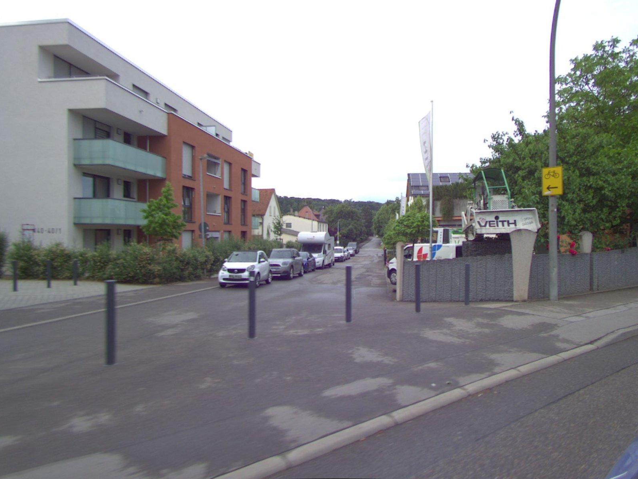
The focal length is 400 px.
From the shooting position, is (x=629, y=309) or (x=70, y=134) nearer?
(x=629, y=309)

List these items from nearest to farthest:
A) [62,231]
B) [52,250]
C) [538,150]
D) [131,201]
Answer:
[538,150] → [52,250] → [62,231] → [131,201]

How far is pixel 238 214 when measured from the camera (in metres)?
36.5

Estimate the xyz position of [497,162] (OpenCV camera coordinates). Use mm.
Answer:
(6905, -2860, 14923)

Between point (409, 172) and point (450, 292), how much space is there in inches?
2425

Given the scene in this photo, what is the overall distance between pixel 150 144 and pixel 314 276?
13.2 meters

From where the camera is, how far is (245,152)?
39827mm

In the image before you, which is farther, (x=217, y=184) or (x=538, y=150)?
(x=217, y=184)

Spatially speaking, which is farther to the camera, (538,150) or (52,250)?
(52,250)

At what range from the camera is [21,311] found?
9.63 m

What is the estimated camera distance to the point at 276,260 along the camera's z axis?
68.8ft

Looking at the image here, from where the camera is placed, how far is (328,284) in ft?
58.5

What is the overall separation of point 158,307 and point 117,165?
13.3 meters

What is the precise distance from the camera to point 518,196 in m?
13.8

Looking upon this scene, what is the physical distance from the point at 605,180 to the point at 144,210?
60.1 ft

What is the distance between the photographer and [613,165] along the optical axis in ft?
47.3

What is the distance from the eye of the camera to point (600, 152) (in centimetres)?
1418

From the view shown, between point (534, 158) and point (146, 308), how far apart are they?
1322cm

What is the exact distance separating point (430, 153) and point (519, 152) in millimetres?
3038

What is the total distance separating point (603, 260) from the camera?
10.9 metres

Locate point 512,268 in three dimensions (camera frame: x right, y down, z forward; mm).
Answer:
(4641, 676, 9310)

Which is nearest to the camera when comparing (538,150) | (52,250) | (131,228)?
(538,150)

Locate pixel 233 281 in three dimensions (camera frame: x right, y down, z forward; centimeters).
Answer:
(-354, 168, 1663)
